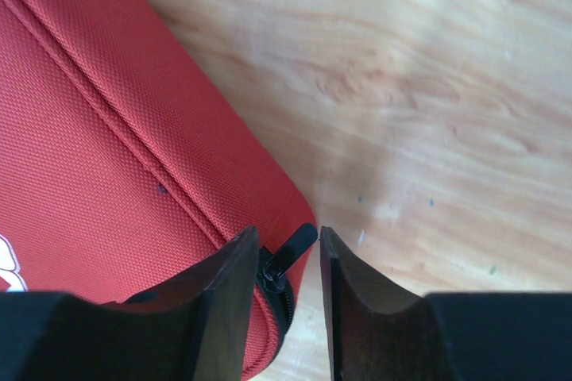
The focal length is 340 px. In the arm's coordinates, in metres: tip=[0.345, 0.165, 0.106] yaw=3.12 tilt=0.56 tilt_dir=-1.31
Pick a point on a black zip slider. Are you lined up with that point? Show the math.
Black zip slider: pixel (303, 238)
Where the gripper would land: (305, 194)
Offset right in the image ~ 0.003 m
Offset up in the image ~ -0.013 m
Image right, in the arm's axes = (cos(yaw), sin(yaw)) = (cos(3.12), sin(3.12)) = (-1.000, 0.022)
Image up, in the arm's axes = (-sin(yaw), cos(yaw)) = (-0.022, -1.000)
Move = offset right * image right + offset up * image up = 0.003 * (-1.000, 0.022) + (-0.013) * (-0.022, -1.000) = (-0.003, 0.013) m
Target = tip + move = (0.345, 0.165) + (-0.003, 0.013) = (0.342, 0.178) m
Length of the move = sqrt((-0.003)**2 + 0.013**2) = 0.013 m
Lined up (within 0.02 m)? 0.013 < 0.02, so yes
